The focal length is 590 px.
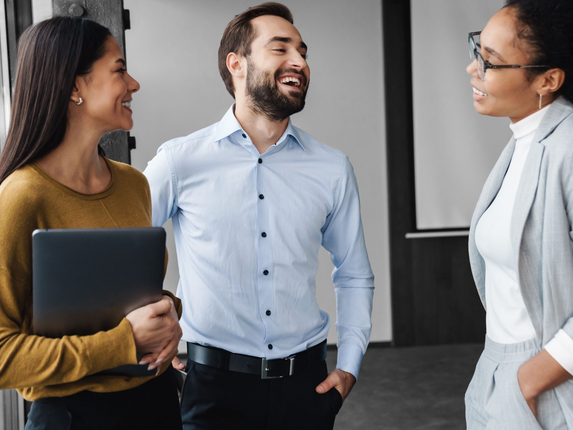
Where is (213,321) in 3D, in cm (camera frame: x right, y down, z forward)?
(-21, 30, 167)

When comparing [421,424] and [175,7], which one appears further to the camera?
[175,7]

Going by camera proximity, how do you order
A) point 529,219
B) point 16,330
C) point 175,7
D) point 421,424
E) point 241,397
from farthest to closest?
point 175,7
point 421,424
point 241,397
point 529,219
point 16,330

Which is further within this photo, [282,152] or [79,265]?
[282,152]

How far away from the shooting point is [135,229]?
1099 millimetres

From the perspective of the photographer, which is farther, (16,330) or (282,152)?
(282,152)

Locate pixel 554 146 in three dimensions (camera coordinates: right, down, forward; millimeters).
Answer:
(558, -142, 1245)

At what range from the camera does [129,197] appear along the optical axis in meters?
1.35

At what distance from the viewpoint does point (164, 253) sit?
121 cm

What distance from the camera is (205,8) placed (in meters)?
5.36

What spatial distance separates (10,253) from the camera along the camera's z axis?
41.5 inches

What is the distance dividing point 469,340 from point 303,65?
4.55 m

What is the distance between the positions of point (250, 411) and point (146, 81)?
14.1ft

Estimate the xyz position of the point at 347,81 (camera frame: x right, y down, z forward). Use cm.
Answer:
(57, -125, 554)

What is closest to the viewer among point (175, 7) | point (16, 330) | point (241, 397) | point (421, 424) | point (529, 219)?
point (16, 330)

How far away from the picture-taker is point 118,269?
1099mm

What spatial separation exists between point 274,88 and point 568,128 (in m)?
0.81

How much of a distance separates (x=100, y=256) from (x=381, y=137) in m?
4.74

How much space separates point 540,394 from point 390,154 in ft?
14.3

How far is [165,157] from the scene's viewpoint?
5.82ft

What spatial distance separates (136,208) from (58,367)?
1.38ft

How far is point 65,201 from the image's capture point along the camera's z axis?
1164 mm

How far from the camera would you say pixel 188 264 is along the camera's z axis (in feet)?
5.76
